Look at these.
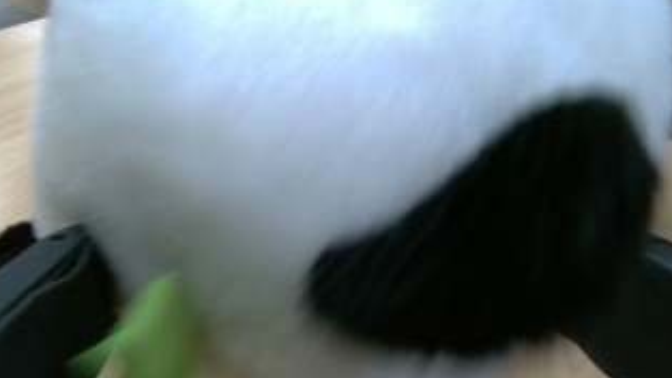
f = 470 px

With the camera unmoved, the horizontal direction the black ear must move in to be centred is left.
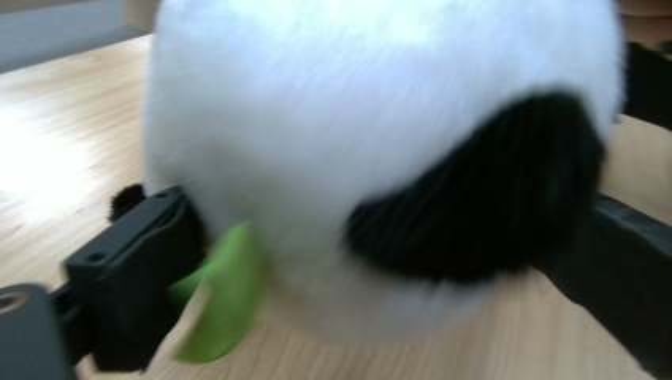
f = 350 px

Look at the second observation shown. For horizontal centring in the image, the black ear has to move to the left.
